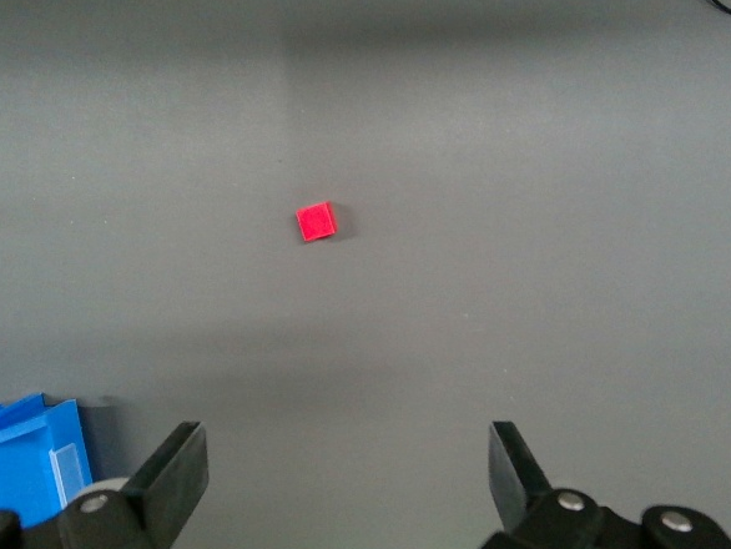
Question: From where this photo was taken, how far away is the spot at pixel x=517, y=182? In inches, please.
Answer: 21.9 in

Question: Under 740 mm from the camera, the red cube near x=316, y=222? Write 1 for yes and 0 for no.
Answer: 1

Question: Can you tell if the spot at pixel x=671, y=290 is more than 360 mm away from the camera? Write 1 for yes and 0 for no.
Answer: 1

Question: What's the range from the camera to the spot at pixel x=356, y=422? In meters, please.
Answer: 0.617 m

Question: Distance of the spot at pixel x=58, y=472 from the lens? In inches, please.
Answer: 22.5 in

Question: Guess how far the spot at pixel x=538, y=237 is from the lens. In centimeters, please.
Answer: 56.7 cm

